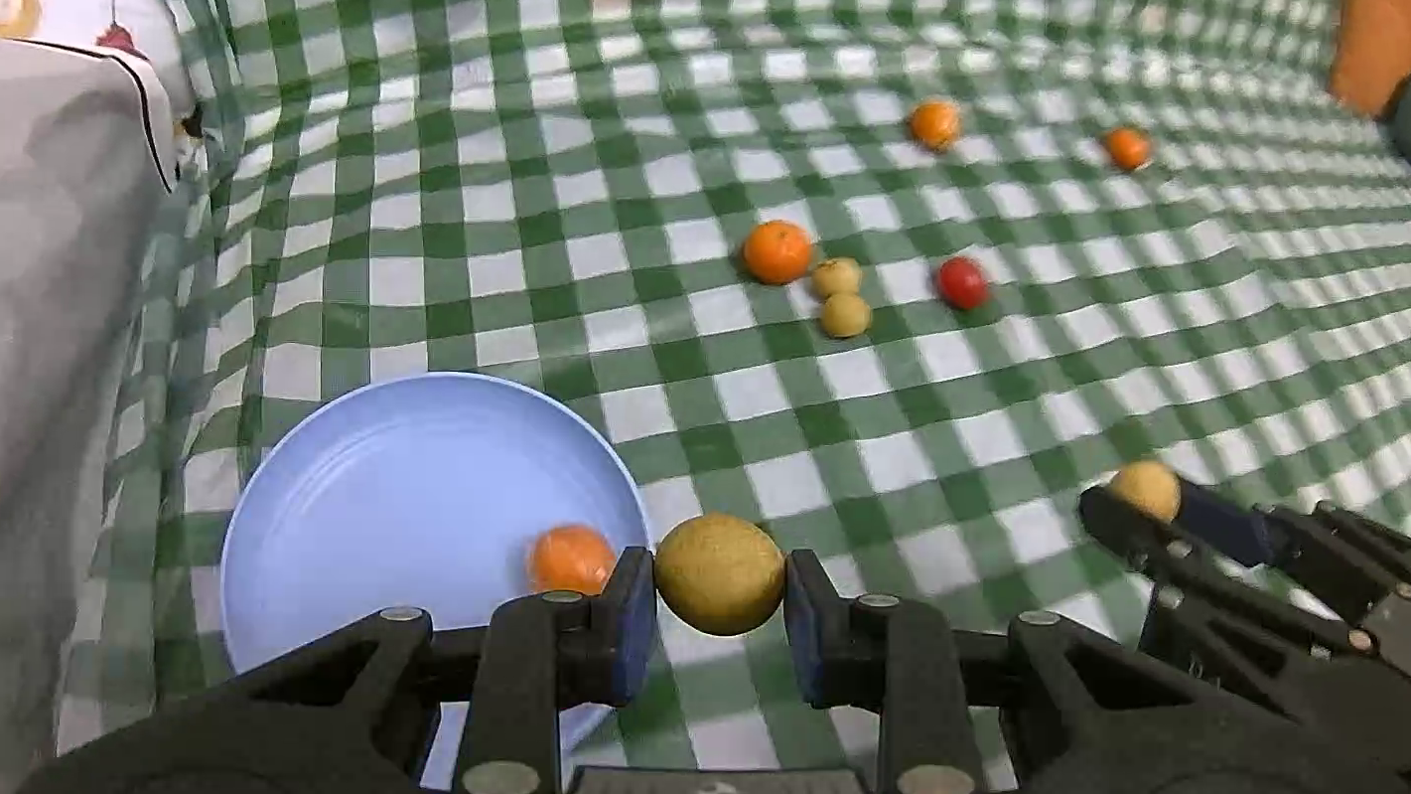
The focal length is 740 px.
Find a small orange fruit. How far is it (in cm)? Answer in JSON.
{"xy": [779, 250], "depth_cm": 42.3}
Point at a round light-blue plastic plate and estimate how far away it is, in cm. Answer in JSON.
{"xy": [421, 488], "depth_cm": 32.9}
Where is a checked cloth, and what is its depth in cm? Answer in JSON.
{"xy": [525, 17], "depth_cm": 55.0}
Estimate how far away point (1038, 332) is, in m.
0.44
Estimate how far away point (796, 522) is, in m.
0.35
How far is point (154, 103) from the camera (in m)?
0.38
